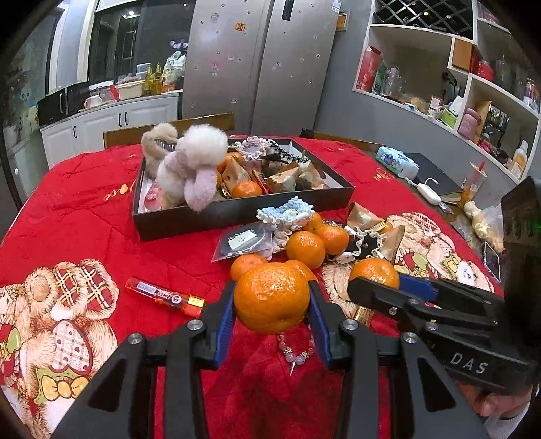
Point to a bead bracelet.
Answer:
[297,354]

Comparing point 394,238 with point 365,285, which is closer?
point 365,285

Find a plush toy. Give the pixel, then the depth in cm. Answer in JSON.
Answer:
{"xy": [194, 165], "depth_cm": 19.4}

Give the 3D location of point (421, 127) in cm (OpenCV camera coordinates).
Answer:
(68.0, -47.0, 66.4)

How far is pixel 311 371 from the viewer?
13.7 centimetres

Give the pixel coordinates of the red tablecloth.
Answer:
(84,209)

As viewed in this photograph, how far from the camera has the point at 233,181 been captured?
0.924ft

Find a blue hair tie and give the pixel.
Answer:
[287, 211]

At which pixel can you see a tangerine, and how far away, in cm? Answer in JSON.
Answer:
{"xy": [267, 307], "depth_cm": 9.2}

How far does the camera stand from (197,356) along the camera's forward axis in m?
0.064

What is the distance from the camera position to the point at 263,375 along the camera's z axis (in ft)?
0.431

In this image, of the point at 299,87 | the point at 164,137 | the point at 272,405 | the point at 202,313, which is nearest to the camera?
the point at 202,313

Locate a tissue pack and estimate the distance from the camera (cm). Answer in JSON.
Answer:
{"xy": [397, 160], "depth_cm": 54.7}

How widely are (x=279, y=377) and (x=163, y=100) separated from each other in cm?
168.2

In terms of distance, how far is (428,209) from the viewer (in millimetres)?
400

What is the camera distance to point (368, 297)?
0.121 meters

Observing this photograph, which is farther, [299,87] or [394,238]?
[299,87]

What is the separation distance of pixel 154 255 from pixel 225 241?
0.080m

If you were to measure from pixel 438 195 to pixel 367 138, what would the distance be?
0.648 m

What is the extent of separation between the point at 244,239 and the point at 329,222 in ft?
0.416

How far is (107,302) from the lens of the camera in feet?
0.462

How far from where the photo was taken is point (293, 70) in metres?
0.987

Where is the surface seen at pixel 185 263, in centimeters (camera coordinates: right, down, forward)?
(-8.7, 3.3, 19.8)
